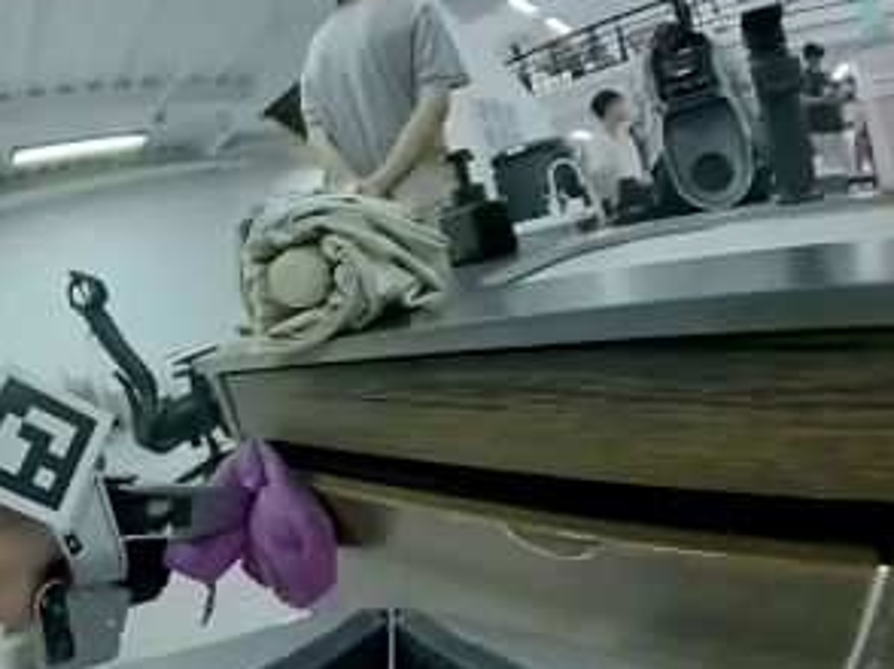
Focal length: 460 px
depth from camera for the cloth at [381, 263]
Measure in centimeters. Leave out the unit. 21.5
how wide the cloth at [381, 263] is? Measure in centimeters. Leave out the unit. 6.5
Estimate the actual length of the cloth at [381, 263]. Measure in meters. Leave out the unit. 0.100
